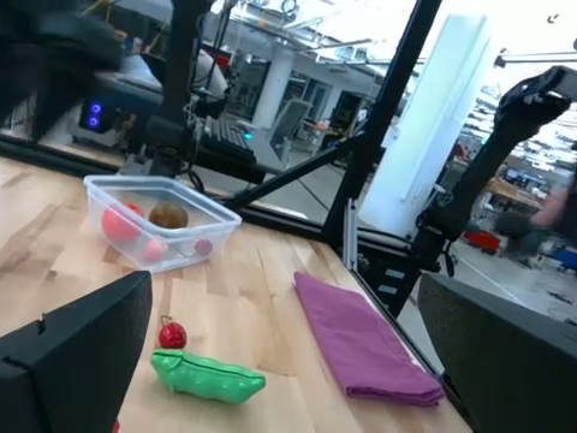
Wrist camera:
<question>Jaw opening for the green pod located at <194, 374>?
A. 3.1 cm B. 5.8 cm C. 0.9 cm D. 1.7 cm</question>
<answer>A. 3.1 cm</answer>
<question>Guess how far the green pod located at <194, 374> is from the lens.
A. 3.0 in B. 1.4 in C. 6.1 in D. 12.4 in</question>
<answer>D. 12.4 in</answer>
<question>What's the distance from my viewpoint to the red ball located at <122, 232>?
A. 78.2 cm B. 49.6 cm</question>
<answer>B. 49.6 cm</answer>
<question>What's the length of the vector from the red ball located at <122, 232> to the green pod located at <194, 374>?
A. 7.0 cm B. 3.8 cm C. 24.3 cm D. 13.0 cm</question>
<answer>C. 24.3 cm</answer>
